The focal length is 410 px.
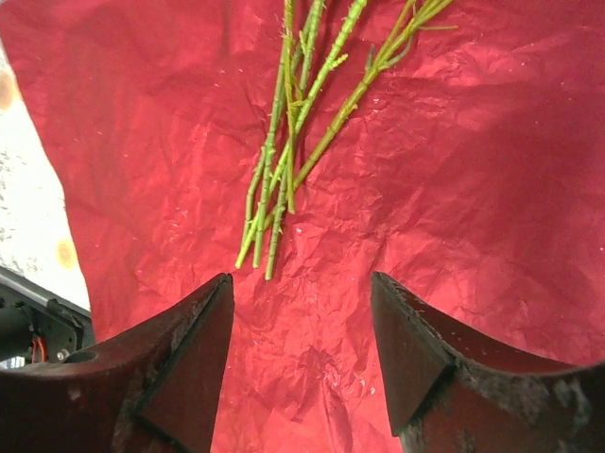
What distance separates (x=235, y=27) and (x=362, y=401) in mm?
318

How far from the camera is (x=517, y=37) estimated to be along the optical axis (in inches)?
9.82

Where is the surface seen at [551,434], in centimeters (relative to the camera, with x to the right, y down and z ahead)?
(2.8, 2.3, 4.5)

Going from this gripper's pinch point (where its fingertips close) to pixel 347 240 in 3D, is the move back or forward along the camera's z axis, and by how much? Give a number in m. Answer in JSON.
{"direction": "forward", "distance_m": 0.160}

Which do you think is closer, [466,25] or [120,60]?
[466,25]

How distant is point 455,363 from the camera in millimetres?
68

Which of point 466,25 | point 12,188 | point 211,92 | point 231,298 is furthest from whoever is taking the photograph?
point 12,188

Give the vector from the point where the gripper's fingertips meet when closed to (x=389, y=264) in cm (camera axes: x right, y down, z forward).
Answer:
(6.4, 0.8, 14.6)

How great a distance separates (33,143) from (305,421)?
439 millimetres

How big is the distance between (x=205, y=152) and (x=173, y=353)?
0.991 ft

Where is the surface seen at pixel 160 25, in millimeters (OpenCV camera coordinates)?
(-129, -184, 372)

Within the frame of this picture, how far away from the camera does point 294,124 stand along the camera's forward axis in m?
0.29

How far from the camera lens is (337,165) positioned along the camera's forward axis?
12.04 inches

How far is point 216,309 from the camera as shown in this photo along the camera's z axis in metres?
0.12

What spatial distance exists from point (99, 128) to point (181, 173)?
0.364 ft

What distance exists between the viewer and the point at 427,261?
282 millimetres

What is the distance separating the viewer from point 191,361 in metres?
0.09

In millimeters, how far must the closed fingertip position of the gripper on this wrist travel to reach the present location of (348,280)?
169

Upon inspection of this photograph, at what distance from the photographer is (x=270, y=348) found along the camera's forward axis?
349 millimetres

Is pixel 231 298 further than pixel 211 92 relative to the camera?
No

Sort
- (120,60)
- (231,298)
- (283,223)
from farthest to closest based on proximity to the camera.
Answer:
1. (120,60)
2. (283,223)
3. (231,298)

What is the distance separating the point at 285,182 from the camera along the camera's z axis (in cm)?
31.3

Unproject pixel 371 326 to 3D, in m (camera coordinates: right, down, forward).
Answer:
(0.052, 0.075, 0.307)

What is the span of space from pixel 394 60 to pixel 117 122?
0.912 feet

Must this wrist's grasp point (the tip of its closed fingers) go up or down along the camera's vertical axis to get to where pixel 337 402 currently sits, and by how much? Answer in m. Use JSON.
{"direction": "down", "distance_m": 0.120}

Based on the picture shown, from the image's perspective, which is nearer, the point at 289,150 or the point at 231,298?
the point at 231,298

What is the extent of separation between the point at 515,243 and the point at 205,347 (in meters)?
0.22
